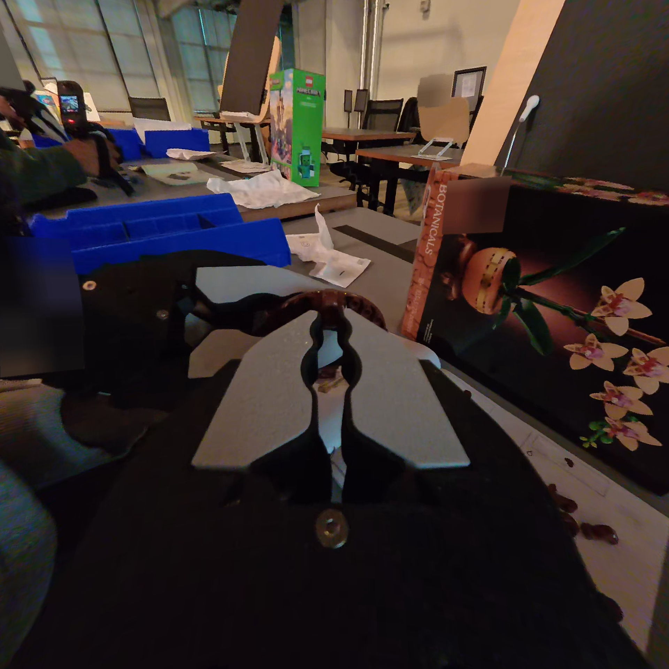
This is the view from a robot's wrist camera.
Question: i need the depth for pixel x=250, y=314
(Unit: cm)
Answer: Maybe 17.3 cm.

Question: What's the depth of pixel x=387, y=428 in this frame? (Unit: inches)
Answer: Depth: 2.8 in.

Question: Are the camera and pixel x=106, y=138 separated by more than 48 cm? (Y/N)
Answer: Y

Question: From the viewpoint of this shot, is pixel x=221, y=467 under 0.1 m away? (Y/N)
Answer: Y

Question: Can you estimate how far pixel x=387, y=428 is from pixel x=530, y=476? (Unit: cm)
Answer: Approximately 3.2 cm.

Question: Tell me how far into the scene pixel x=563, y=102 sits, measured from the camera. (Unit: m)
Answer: It's roughly 0.268 m from the lens.

